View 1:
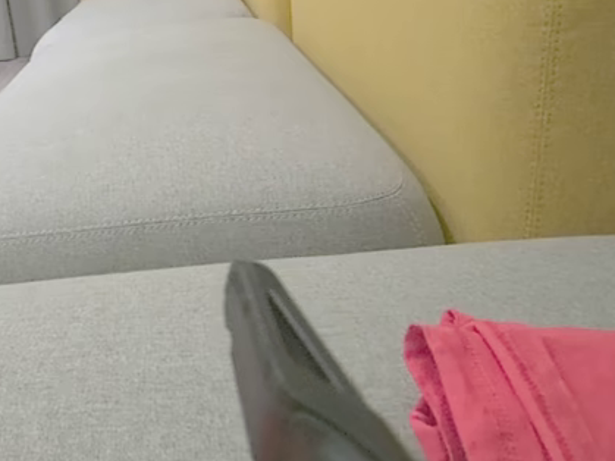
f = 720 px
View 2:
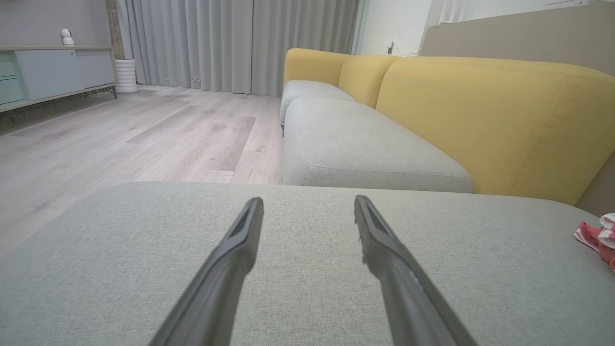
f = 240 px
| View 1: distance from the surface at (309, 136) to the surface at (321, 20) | 22.2 inches |
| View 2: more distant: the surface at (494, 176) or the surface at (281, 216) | the surface at (494, 176) |
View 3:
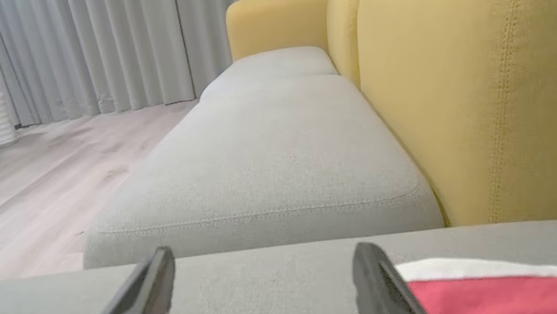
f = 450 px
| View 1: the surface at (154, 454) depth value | 11.6 inches |
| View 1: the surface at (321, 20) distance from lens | 50.9 inches |
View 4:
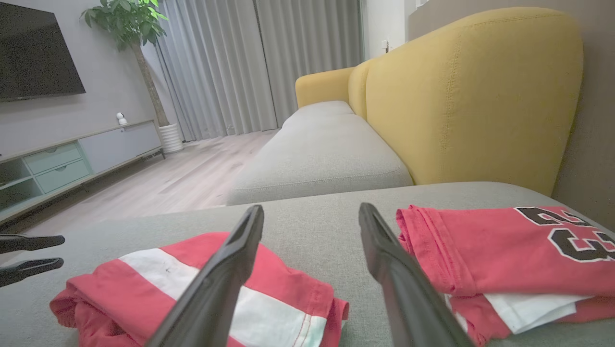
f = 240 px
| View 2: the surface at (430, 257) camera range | 11.5 inches |
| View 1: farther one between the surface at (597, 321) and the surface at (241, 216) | the surface at (241, 216) |
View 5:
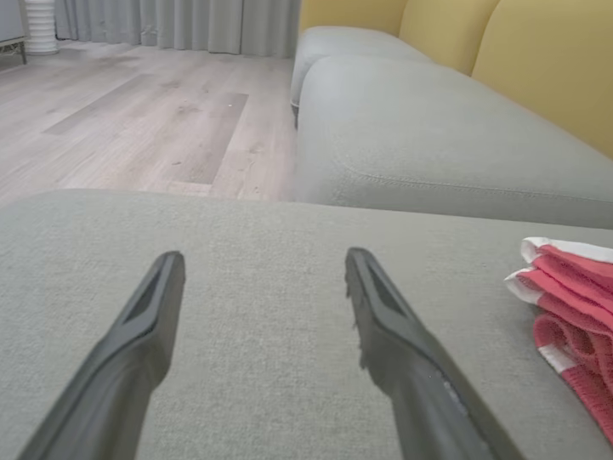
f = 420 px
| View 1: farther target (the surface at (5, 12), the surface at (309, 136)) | the surface at (5, 12) |
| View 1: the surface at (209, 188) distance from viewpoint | 26.8 inches |
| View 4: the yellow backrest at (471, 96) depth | 19.0 inches |
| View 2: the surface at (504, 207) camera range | 18.0 inches |
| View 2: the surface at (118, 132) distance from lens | 61.0 inches |
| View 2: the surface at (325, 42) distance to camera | 130.8 inches |
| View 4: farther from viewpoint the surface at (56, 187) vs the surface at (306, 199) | the surface at (56, 187) |
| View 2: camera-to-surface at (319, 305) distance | 8.8 inches |
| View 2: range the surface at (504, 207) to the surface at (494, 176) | 11.6 inches |
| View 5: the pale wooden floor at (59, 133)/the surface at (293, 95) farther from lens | the surface at (293, 95) |
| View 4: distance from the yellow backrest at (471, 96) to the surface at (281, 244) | 19.3 inches |
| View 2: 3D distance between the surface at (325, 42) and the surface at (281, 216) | 143.5 inches |
